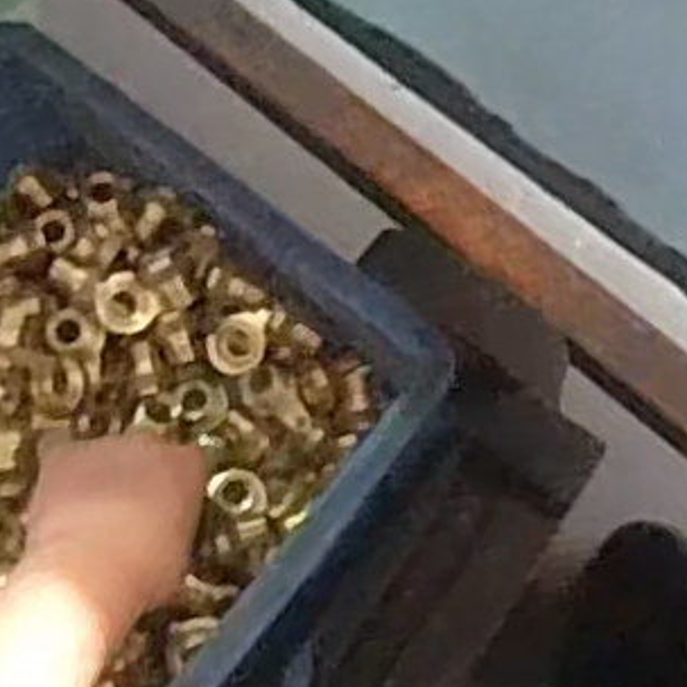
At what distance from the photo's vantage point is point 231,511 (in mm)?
688

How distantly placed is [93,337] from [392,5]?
1.023 feet

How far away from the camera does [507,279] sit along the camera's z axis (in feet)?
2.987

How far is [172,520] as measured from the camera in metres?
0.589

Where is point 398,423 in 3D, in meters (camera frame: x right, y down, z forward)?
(0.025, 0.034, 0.583)

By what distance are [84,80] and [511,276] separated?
0.373 metres

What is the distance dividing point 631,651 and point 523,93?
1.844 feet

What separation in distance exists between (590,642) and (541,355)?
0.194m

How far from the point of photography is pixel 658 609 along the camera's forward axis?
35.61 inches

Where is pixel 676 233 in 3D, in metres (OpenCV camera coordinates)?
(0.109, -0.036, 0.424)

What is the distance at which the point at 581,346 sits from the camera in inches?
35.27

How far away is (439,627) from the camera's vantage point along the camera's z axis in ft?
2.886

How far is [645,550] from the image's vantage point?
0.905 m

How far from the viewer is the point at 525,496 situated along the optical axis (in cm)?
90.0

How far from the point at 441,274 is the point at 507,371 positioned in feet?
0.262

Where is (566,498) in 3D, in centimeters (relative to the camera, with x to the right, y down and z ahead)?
(15.2, 10.4, 90.4)

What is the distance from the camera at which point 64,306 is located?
0.712 meters
